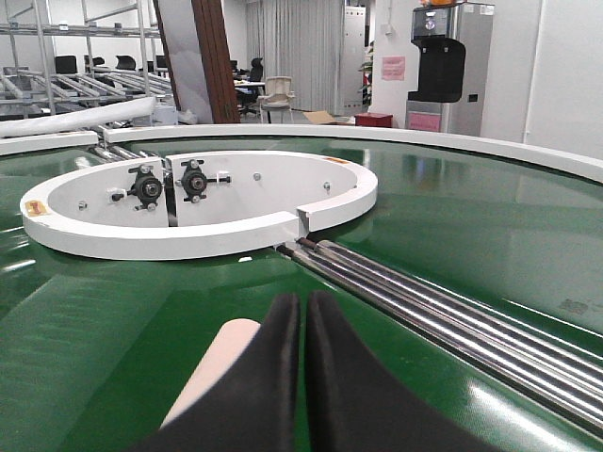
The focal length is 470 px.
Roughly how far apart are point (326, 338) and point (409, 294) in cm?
46.8

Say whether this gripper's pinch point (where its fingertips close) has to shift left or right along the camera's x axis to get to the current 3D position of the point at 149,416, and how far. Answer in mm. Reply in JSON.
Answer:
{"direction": "left", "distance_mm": 117}

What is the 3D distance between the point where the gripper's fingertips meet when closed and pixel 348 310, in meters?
0.396

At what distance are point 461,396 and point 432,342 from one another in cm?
7.8

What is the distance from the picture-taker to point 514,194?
3.098 ft

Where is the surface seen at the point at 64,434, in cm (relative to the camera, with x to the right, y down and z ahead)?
(-17.2, 16.3, 34.0)

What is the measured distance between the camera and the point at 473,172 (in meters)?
1.122

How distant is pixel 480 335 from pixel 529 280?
156mm

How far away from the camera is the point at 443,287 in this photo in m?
0.558

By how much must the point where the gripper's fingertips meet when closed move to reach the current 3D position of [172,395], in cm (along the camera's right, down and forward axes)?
(-10.4, 12.1, 26.2)

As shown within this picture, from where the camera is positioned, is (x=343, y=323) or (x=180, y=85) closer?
(x=343, y=323)

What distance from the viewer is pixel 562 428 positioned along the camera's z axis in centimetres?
34.5

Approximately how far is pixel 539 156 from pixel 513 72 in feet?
8.621

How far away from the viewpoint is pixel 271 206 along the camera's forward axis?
1.177 metres

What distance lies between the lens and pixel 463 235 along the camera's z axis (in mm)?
719

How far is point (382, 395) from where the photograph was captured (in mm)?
76

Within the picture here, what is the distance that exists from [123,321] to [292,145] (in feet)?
3.608

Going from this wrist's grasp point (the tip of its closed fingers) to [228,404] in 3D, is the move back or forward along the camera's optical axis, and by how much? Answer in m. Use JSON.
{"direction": "back", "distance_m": 0.047}

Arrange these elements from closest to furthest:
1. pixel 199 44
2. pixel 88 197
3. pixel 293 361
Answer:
pixel 293 361 < pixel 88 197 < pixel 199 44

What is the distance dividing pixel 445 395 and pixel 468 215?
1.606ft

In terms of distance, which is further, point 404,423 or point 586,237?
point 586,237

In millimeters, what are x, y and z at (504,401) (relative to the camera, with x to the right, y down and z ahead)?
(164, 153, 375)

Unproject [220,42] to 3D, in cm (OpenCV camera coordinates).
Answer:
(-35.0, -74.5, 205.1)

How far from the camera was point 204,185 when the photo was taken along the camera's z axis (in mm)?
1141

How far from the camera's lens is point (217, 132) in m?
1.675

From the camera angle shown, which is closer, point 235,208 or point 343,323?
point 343,323

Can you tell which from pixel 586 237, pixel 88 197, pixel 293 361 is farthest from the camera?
pixel 88 197
